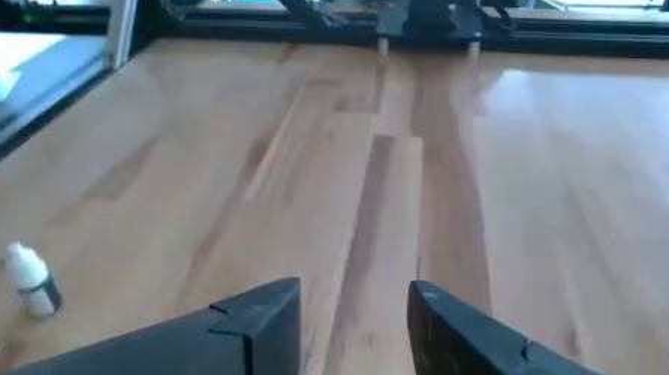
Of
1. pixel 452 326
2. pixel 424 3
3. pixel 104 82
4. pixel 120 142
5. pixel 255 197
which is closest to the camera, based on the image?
pixel 452 326

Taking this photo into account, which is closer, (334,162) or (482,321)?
(482,321)

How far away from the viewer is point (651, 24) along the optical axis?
0.613m

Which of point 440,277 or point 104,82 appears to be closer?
point 440,277

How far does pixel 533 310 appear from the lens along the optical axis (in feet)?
0.912

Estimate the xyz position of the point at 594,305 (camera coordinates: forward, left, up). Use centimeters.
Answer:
(28.0, -15.0, -6.8)

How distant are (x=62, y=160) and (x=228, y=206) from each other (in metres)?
0.169

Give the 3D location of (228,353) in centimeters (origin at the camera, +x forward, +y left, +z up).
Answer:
(6.1, 1.4, -2.1)

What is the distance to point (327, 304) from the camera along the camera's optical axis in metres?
0.281

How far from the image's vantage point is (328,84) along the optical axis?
53.3 centimetres

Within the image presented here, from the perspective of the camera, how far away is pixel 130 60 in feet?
1.968

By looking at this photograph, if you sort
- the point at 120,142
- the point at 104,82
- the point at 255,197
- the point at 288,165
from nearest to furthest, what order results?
the point at 255,197, the point at 288,165, the point at 120,142, the point at 104,82

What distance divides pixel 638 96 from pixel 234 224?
43.0 cm

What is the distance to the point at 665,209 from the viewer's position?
1.159 feet

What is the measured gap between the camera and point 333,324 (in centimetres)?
26.9

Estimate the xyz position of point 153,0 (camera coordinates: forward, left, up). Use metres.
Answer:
(0.634, 0.237, 0.243)

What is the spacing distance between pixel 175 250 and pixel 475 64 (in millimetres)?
415

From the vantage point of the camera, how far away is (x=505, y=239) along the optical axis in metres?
0.328

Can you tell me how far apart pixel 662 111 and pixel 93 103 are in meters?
0.565

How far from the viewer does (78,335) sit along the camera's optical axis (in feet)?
0.854

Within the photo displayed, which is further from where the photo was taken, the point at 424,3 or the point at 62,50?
the point at 62,50

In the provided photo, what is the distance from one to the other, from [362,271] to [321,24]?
415 millimetres

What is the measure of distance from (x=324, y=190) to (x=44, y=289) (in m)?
0.200
